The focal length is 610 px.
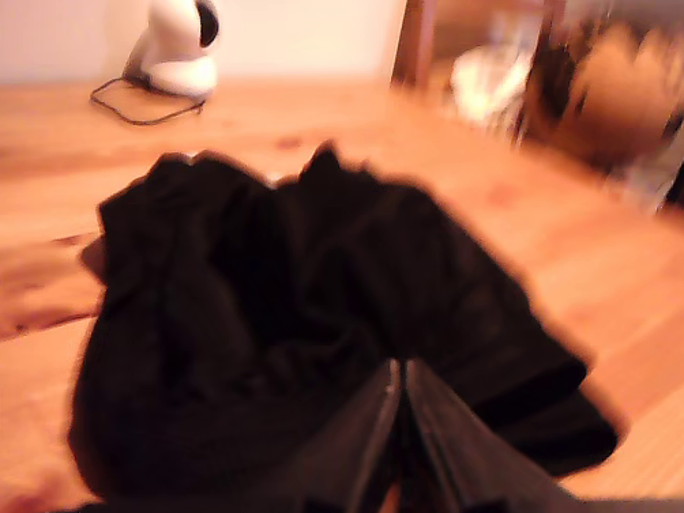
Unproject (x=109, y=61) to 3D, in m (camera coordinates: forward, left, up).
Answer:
(0.760, 0.276, 0.233)

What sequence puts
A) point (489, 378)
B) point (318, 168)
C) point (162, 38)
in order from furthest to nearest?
point (162, 38)
point (318, 168)
point (489, 378)

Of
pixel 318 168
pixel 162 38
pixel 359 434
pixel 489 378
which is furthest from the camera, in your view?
pixel 162 38

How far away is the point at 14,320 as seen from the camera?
37.7cm

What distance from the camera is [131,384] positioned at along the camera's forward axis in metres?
0.308

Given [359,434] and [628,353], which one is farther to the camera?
[628,353]

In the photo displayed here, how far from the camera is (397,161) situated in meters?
0.690

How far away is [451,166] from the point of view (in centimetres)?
69.8

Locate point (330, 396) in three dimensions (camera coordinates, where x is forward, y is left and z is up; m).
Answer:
(0.321, 0.006, -0.073)

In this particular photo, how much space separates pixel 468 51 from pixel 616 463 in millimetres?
887

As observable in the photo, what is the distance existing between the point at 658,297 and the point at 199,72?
0.563 metres

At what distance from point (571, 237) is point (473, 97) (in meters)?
0.497

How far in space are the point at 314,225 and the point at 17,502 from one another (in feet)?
0.795

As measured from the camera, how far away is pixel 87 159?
57.4cm

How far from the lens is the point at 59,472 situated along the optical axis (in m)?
0.293

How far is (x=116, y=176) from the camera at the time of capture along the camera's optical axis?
1.821ft

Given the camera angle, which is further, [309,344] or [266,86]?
[266,86]

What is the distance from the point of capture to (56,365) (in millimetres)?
350

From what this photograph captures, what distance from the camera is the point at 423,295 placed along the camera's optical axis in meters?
0.390

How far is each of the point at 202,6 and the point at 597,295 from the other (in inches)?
21.31

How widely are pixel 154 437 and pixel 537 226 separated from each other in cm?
42.7

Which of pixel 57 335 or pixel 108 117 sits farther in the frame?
pixel 108 117

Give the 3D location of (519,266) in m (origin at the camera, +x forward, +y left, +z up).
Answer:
(0.518, -0.152, -0.008)
